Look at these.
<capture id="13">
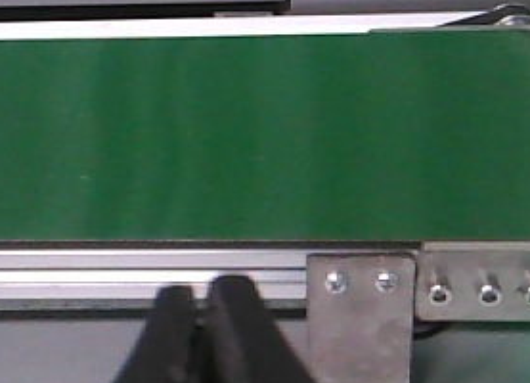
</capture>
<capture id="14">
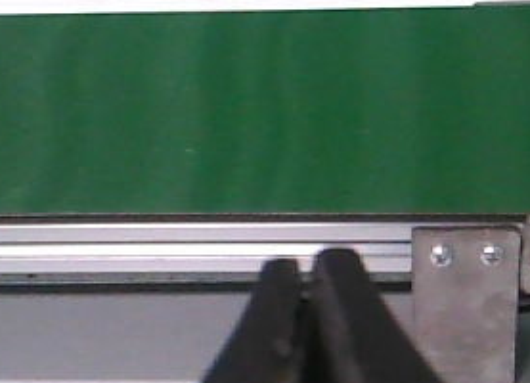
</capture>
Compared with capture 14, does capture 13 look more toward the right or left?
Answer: right
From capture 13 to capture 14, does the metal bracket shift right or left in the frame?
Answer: right
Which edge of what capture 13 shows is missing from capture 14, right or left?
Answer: right
